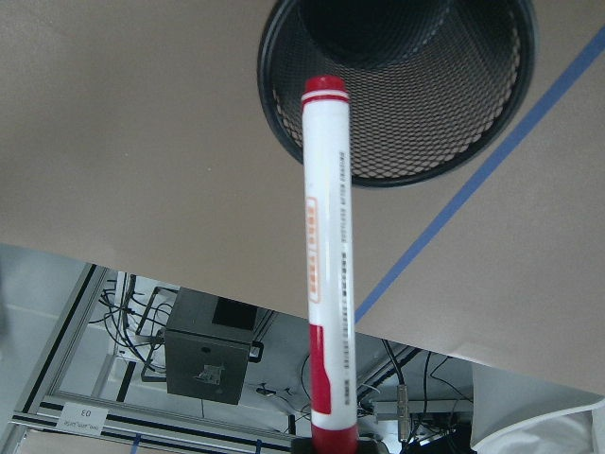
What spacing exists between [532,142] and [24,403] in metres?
0.952

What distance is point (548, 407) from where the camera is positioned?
0.772 meters

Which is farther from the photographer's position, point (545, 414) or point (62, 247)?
point (545, 414)

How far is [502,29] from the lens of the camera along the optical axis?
5.93 inches

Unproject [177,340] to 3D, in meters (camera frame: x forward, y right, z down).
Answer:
(1.501, -0.428, 0.383)

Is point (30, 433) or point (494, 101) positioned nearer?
point (494, 101)

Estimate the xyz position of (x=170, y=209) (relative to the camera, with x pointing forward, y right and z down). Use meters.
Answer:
(0.353, -0.106, -0.016)

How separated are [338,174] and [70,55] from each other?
221 millimetres

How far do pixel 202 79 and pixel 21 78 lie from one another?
11.6cm

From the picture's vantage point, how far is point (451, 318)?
43.3 centimetres

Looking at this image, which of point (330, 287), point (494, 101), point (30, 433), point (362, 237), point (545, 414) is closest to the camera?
point (330, 287)

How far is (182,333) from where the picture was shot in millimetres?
1477

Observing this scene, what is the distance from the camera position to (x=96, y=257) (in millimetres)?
404

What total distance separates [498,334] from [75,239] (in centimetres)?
41.7

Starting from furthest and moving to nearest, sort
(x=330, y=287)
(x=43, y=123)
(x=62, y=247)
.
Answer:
(x=62, y=247) → (x=43, y=123) → (x=330, y=287)

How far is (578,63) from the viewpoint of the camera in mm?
244

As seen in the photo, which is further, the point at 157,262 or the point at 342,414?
the point at 157,262

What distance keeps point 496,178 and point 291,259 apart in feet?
0.582

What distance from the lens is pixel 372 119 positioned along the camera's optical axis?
0.666 ft

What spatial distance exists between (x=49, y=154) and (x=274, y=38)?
0.820ft

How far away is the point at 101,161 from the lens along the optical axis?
321mm

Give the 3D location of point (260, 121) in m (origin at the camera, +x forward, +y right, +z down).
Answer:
(0.289, -0.028, -0.071)

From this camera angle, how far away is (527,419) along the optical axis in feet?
2.624
